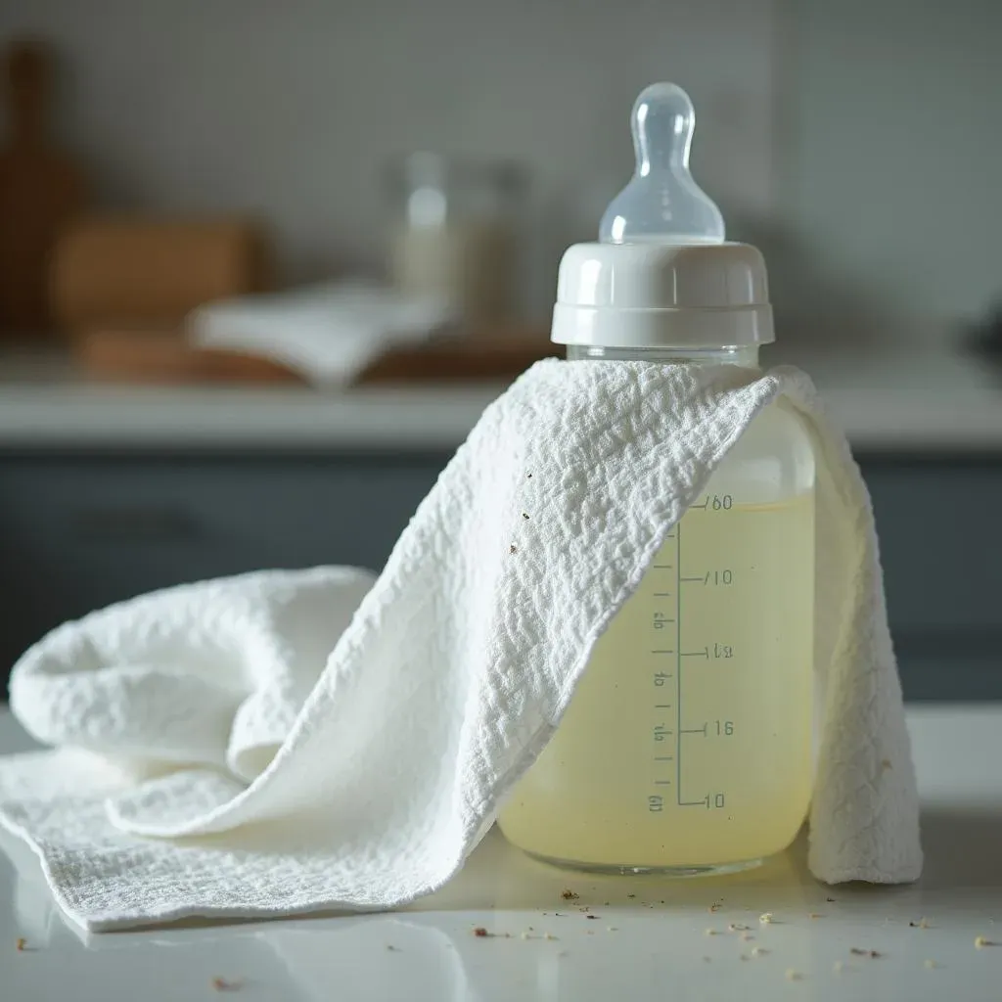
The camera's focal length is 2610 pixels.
For the glass jar in background at pixel x=457, y=233, the width is 0.3 feet.
The glass jar in background at pixel x=457, y=233 appears at a camera distance of 5.0 feet.
